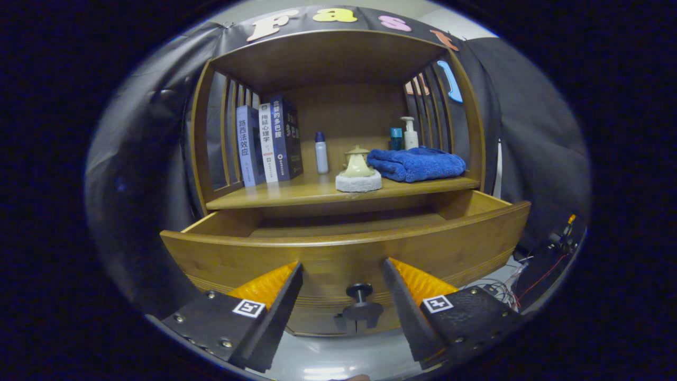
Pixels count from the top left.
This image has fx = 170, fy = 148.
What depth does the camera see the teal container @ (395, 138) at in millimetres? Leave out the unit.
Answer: 488
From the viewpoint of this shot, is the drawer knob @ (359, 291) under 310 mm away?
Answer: Yes
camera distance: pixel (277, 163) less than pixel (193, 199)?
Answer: Yes
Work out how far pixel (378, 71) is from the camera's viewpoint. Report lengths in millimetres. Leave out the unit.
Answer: 396
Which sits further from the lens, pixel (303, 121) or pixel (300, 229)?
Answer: pixel (303, 121)
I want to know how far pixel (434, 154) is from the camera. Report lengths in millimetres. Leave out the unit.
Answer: 335
